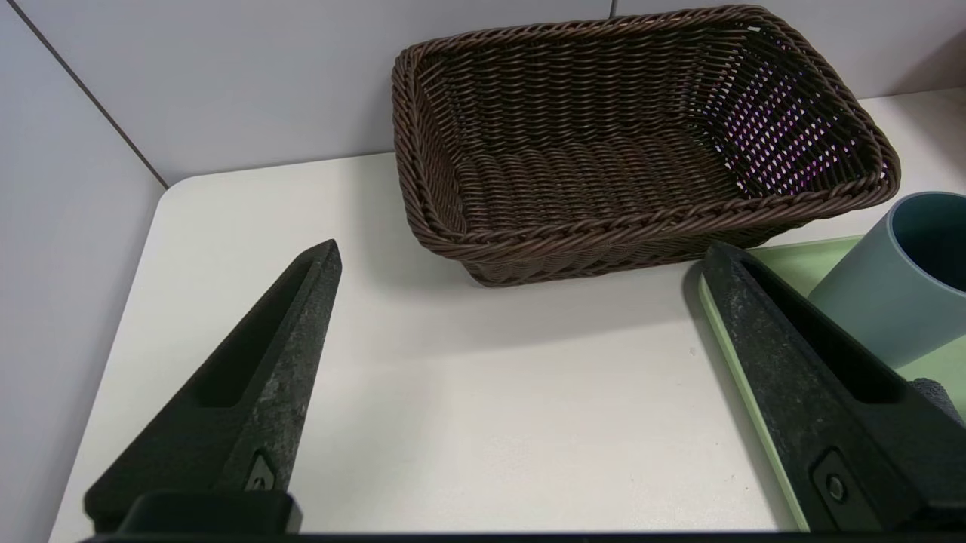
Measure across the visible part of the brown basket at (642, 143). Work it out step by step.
Real size: about 29.8 cm
Edge pixels: (398, 170), (867, 112)
Apparent size = sqrt((867 - 398)^2 + (170 - 112)^2) = 473 px
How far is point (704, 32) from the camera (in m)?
0.375
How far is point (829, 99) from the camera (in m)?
0.320
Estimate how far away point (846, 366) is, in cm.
8.1
